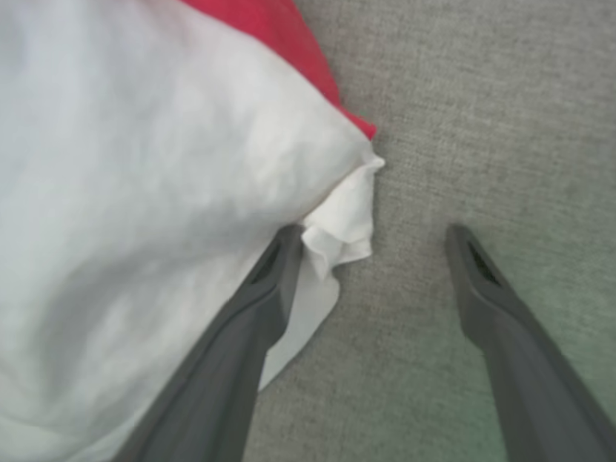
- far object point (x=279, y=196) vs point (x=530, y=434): Point (x=279, y=196).
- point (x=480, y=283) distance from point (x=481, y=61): 5.8 cm.
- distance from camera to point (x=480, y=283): 7.8 cm.
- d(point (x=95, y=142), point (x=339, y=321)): 7.2 cm.
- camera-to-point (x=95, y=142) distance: 7.8 cm.
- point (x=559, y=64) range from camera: 8.2 cm.
